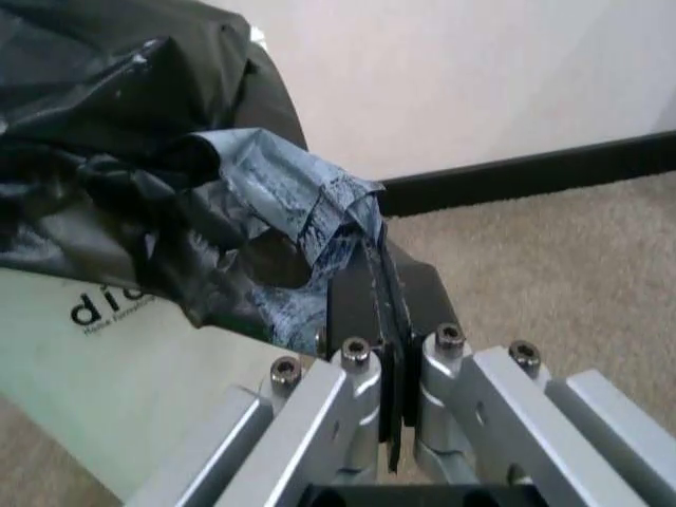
Which of the two, the spot at pixel [507, 141] or the spot at pixel [562, 362], is further from the camera?

The spot at pixel [507, 141]

Is it the case that the spot at pixel [664, 273] lies farther from the camera than the spot at pixel [660, 174]? Write 1 for yes and 0 for no.

0

In three-dimensional space, how far apart are the spot at pixel [507, 141] and the spot at pixel [491, 108]? Round it.

About 5 centimeters

